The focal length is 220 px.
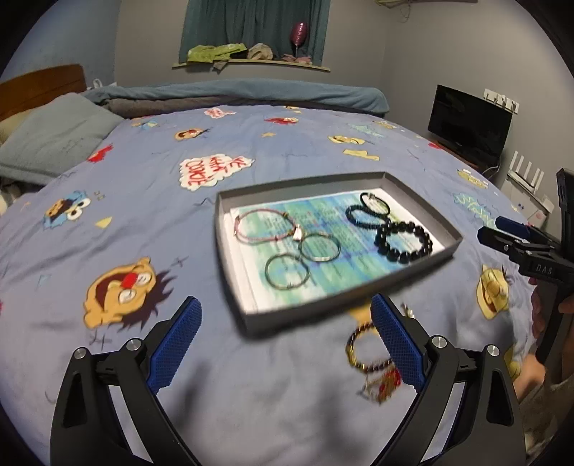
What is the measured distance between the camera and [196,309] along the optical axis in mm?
101

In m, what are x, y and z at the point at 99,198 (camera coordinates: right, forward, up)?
(-0.344, 0.291, 0.070)

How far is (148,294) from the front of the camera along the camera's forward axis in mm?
185

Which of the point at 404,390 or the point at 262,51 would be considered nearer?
the point at 404,390

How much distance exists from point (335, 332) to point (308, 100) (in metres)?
1.209

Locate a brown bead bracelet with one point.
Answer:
(366, 349)

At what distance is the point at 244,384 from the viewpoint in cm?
14.0

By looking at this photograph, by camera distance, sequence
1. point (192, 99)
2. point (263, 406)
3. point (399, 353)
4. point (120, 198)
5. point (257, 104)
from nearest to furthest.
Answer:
point (399, 353) → point (263, 406) → point (120, 198) → point (192, 99) → point (257, 104)

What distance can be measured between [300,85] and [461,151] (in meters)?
1.237

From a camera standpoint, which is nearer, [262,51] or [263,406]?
[263,406]

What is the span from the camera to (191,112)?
2.577 feet

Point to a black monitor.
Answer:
(470, 123)

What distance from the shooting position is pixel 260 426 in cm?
11.9

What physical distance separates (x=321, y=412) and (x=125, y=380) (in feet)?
0.500

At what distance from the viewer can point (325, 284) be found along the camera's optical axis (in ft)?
0.716

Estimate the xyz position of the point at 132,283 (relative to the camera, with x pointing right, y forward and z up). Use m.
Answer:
(-0.167, 0.192, -0.050)

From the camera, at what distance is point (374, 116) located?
113.5cm

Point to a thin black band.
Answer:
(375, 200)

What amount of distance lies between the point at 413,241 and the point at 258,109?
91.9 centimetres

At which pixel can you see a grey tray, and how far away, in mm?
(423, 264), 210 mm

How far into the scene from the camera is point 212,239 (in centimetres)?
25.5

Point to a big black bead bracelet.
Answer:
(404, 242)
